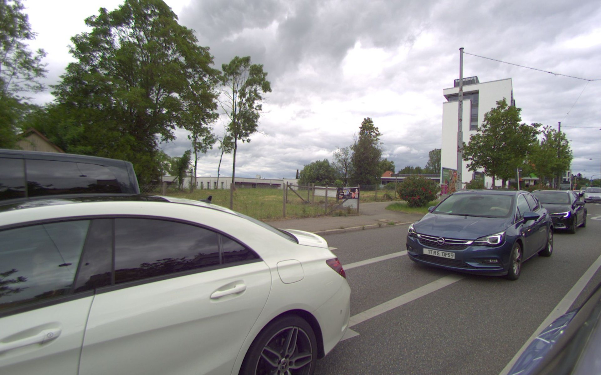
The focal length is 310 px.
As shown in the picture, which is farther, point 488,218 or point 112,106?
point 112,106

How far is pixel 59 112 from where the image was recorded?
68.1 ft

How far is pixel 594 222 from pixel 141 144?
1106 inches

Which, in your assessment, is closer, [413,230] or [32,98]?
[413,230]

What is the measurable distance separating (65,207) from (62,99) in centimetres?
2566

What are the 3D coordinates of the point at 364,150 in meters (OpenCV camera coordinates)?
(13.00, -6.17, 59.10)

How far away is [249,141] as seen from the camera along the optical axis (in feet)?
107

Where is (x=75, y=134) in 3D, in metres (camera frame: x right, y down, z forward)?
(-13.82, -2.95, 19.42)

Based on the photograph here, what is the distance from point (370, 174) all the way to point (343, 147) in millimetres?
7474

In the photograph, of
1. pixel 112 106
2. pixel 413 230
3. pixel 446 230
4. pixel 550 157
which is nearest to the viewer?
pixel 446 230

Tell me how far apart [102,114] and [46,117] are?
3223 mm

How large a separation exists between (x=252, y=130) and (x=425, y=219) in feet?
88.7

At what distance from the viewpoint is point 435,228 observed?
5.31 metres

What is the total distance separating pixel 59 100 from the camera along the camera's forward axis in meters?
21.4

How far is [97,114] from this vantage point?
21.4 metres

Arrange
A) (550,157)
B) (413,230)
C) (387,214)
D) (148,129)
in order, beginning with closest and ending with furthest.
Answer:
1. (413,230)
2. (387,214)
3. (148,129)
4. (550,157)

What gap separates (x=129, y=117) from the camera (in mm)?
24333

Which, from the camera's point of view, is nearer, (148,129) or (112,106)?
(112,106)

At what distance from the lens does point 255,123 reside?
3149cm

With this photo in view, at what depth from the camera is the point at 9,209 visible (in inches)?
55.5

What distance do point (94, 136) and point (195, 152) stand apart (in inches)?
693

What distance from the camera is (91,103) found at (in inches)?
854

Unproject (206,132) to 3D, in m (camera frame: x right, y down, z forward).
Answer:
(-10.98, -6.08, 37.98)
